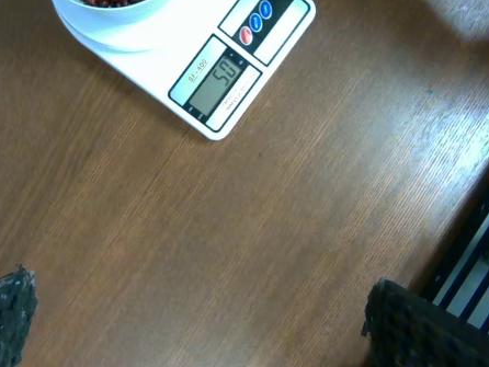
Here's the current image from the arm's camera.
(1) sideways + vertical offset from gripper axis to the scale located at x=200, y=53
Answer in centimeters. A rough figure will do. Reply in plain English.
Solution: You'd move 1cm left and 3cm up.
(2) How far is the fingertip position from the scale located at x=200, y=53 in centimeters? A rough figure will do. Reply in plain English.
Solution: 25cm, roughly.
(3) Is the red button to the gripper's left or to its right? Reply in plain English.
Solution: It's right for the red button.
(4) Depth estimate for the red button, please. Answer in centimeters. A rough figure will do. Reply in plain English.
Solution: The camera is 31cm from the red button.
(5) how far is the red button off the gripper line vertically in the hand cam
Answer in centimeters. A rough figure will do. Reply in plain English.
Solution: 4cm up in the tool frame.
